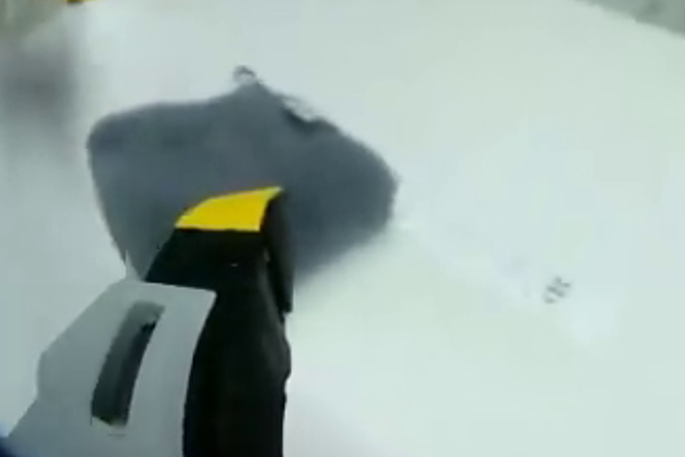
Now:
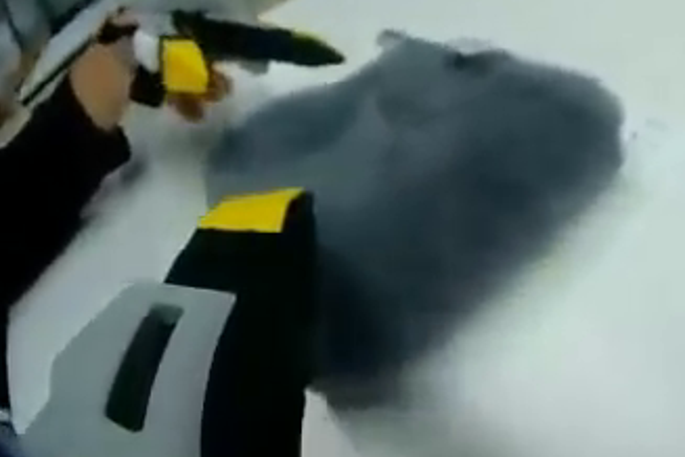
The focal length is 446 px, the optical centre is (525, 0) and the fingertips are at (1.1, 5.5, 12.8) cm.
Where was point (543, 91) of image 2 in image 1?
[351, 165]
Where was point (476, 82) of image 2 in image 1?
[304, 142]
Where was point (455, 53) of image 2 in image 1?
[293, 113]
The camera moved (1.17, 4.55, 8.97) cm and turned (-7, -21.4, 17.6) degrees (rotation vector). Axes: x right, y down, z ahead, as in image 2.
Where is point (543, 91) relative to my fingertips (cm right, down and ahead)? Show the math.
In image 1: (351, 165)
Lens distortion: too large to triangulate
Depth by eye: about 20.4 cm
Right of the camera = (x - centre x) * depth / focal length = (543 - 525) * 20.4 / 446 = 0.8 cm
Down from the camera = (y - centre y) * depth / focal length = (91 - 0) * 20.4 / 446 = 4.2 cm
From the fingertips = (right, down, depth) - fingertips = (0.8, 4.2, 20.4) - (1.1, 5.5, 12.8) = (-0.3, -1.3, 7.6) cm
Would the fingertips close on that exact spot? no
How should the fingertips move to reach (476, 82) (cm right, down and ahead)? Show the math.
In image 1: (304, 142)
Lens distortion: too large to triangulate
Depth by eye: about 21.6 cm
Right of the camera = (x - centre x) * depth / focal length = (476 - 525) * 21.6 / 446 = -2.4 cm
Down from the camera = (y - centre y) * depth / focal length = (82 - 0) * 21.6 / 446 = 4.0 cm
From the fingertips = (right, down, depth) - fingertips = (-2.4, 4.0, 21.6) - (1.1, 5.5, 12.8) = (-3.5, -1.5, 8.8) cm
Would the fingertips close on that exact spot? no
